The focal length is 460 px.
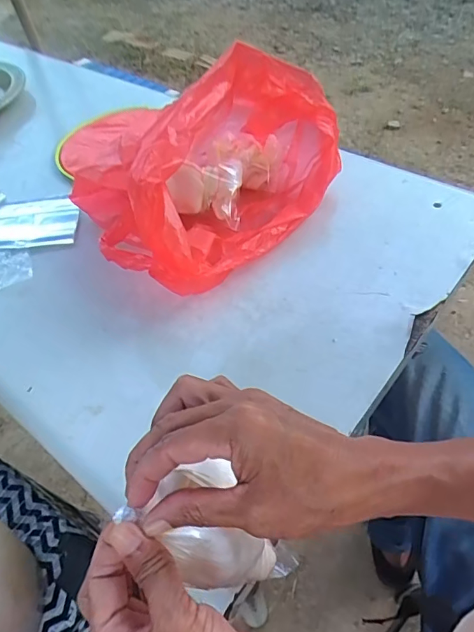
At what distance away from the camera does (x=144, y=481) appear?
269 millimetres

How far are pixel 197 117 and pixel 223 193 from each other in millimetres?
106

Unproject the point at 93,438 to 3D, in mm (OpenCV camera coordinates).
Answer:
(-135, 116, 436)

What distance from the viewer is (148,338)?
52.1 cm

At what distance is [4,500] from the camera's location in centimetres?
62.1

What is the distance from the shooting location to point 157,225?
488mm

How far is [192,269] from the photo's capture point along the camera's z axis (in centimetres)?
49.2

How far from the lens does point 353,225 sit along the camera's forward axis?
0.60 metres

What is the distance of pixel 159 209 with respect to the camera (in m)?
0.48

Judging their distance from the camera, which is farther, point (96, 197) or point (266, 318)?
point (96, 197)

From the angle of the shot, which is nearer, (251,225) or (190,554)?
(190,554)

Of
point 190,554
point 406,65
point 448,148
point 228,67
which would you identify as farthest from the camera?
point 406,65

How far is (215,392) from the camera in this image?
300 mm

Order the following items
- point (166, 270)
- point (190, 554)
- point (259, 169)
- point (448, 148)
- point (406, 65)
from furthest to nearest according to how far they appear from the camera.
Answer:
point (406, 65)
point (448, 148)
point (259, 169)
point (166, 270)
point (190, 554)

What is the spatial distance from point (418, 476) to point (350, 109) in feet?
7.64

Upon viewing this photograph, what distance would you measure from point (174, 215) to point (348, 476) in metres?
0.33

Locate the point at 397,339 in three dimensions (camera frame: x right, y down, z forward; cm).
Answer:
(16.7, 2.4, 47.9)

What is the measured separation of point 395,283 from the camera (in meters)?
0.53

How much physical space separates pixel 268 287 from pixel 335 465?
0.31 metres

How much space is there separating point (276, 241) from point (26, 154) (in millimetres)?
521

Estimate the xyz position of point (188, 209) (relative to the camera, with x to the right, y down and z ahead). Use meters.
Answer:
(-0.065, -0.144, 0.626)

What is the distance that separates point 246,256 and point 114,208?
0.21 m

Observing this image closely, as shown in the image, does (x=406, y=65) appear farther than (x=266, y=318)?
Yes
